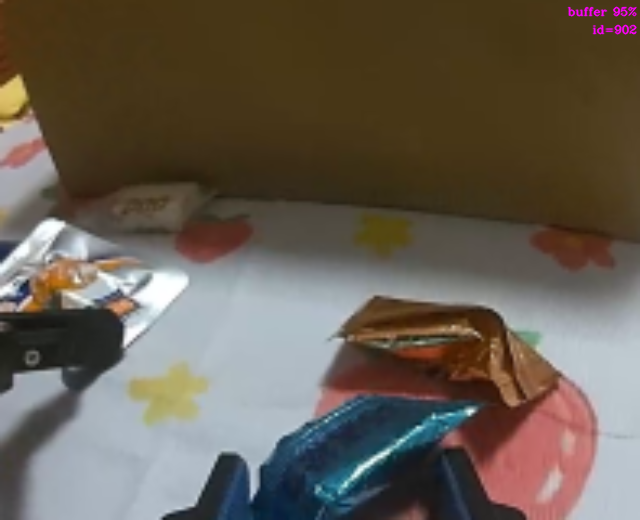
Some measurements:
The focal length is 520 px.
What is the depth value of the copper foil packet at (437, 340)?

About 0.135 meters.

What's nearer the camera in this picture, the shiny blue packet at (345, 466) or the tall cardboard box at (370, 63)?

The shiny blue packet.

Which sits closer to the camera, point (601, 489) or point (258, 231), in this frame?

Point (601, 489).

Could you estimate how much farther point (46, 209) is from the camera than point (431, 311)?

About 0.127 meters.

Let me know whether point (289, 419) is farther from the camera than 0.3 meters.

No.

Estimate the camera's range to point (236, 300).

About 0.183 meters.

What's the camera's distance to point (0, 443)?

About 0.143 meters.

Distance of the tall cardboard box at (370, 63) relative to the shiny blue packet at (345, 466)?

About 0.137 meters.

